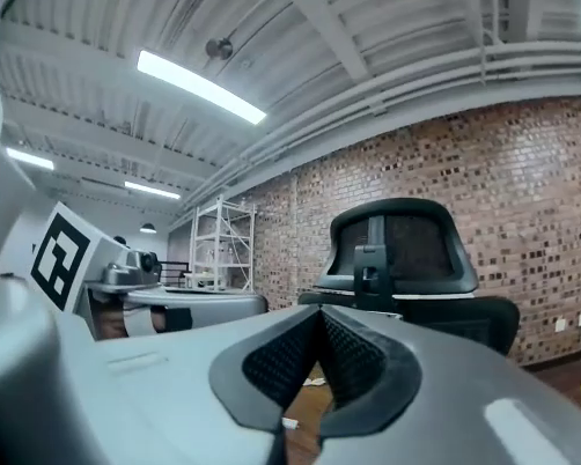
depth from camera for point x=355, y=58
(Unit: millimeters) 987
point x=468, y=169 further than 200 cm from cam No
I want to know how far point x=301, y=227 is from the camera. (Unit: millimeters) 2130
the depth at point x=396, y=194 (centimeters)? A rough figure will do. 136
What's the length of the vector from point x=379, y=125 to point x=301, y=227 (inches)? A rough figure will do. 58
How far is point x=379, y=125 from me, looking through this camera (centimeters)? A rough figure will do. 150
